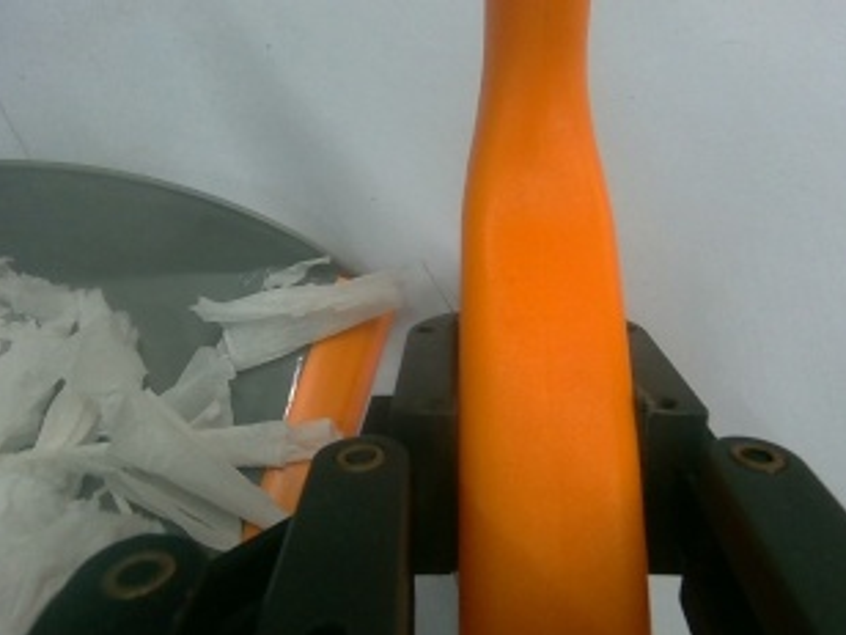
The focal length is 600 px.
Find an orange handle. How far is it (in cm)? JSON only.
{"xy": [553, 584], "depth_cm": 6.9}
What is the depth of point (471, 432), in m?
0.077
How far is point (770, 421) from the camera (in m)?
0.158
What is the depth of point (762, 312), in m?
0.171
